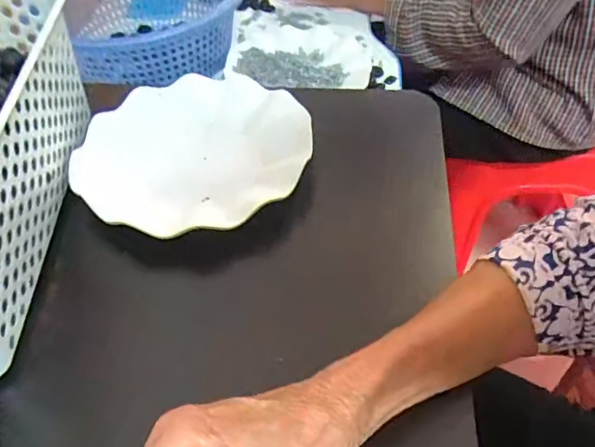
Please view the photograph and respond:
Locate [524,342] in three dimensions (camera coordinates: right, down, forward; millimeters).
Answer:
(127, 66, 295)

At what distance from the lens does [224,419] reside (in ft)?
0.72

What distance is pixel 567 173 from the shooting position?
87.3 cm

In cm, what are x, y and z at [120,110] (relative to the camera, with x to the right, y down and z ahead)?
(-15.7, -10.0, 46.7)

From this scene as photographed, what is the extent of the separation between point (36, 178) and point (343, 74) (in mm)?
445

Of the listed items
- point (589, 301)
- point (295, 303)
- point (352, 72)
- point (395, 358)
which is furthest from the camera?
point (352, 72)

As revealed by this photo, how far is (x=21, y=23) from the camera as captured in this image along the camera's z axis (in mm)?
440

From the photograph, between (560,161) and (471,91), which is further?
(560,161)

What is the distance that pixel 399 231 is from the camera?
0.44 metres

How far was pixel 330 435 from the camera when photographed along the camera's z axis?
217 millimetres

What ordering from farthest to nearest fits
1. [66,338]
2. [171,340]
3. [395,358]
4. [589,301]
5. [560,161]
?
1. [560,161]
2. [171,340]
3. [66,338]
4. [589,301]
5. [395,358]

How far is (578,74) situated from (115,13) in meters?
0.67

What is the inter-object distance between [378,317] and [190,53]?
40.5cm

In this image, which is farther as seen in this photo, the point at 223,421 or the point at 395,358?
the point at 395,358

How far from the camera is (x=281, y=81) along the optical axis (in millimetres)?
671

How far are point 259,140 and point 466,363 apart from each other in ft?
0.80

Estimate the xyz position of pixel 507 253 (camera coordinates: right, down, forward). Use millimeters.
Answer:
(118, 17, 297)

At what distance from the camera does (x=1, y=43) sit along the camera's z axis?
45.1 centimetres

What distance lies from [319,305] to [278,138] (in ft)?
0.46

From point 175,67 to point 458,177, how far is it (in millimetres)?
514

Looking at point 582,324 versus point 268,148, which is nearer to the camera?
point 582,324

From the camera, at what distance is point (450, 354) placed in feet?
0.90

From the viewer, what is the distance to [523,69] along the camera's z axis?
724 mm
